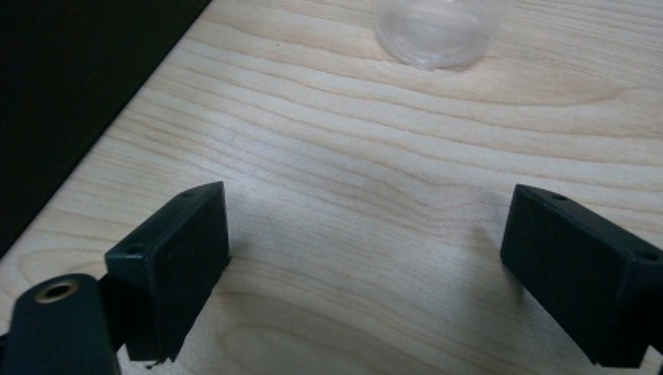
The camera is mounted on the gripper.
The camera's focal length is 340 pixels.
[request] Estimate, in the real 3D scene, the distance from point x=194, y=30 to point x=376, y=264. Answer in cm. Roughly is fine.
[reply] Looks like 13cm.
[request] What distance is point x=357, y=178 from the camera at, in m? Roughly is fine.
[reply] Close to 0.11m.
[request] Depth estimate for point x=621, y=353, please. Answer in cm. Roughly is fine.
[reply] Point x=621, y=353 sits about 6cm away.
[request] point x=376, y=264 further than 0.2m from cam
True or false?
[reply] false
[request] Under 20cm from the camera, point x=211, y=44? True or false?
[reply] true
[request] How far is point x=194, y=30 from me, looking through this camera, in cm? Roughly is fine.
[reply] 15cm.
